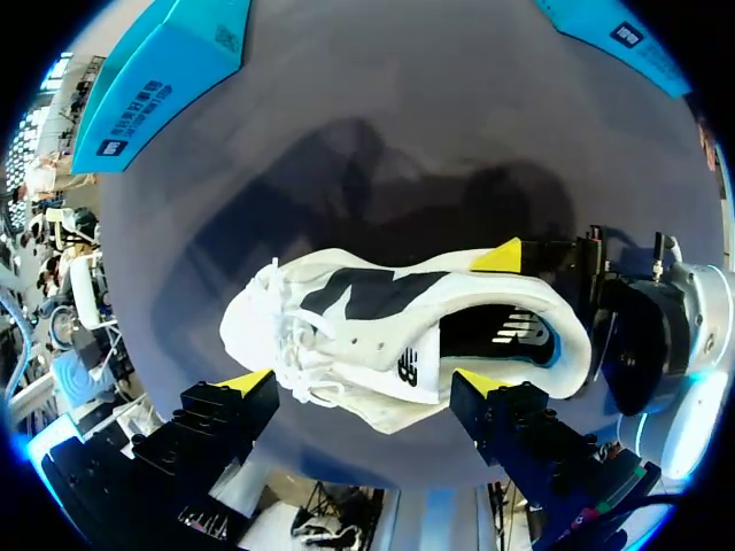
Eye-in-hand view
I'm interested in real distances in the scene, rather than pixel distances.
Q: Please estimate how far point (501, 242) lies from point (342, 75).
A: 21.6cm or so.
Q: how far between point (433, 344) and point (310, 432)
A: I'd say 26.7cm.
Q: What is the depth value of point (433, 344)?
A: I'd say 11.3cm.
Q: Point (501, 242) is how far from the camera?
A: About 18.2cm from the camera.
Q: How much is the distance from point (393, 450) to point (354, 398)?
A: The distance is about 20.8cm.
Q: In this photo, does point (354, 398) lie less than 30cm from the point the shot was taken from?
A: Yes
